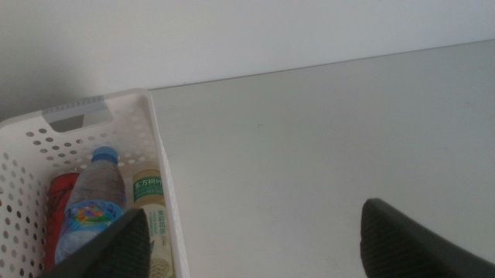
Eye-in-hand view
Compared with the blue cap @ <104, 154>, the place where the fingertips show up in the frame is lower.
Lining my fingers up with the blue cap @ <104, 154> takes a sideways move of 187 millimeters left.
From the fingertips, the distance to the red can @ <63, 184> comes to 413 millimeters.
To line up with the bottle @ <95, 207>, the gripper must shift left.
